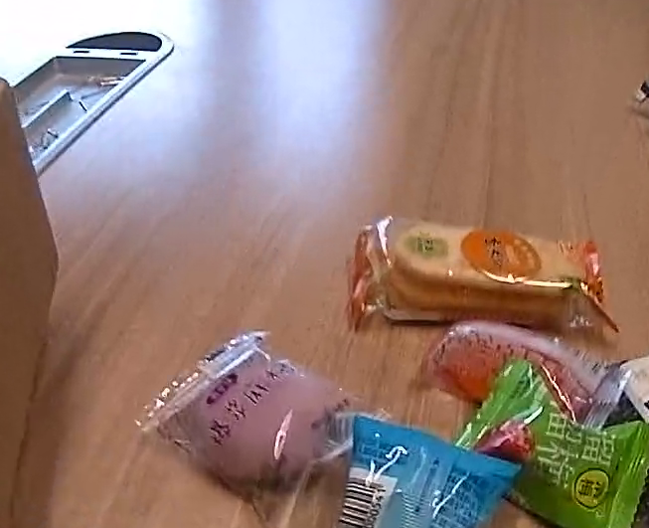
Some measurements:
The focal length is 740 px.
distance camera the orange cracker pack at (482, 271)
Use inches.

10.8in

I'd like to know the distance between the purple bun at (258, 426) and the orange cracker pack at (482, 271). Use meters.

0.111m

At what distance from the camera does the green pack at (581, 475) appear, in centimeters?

20.4cm

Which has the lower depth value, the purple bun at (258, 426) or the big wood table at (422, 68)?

the purple bun

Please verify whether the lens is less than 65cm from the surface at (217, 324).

yes

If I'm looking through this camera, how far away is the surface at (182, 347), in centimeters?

27.0cm

